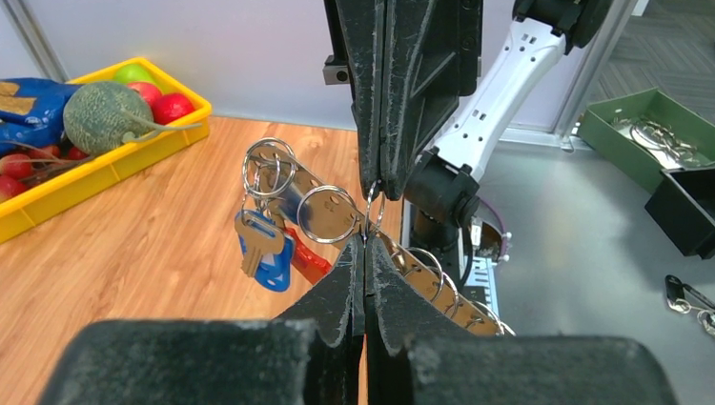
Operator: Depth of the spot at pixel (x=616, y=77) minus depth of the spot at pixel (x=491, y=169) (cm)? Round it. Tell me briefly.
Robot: It's 187 cm deeper.
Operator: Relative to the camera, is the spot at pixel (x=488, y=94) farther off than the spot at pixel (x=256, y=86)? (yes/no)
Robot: No
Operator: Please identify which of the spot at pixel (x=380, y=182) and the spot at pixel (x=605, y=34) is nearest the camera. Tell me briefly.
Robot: The spot at pixel (x=380, y=182).
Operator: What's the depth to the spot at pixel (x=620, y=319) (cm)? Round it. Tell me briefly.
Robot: Estimated at 52 cm.
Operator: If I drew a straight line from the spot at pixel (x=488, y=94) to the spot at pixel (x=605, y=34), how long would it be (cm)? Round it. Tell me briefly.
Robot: The distance is about 32 cm.
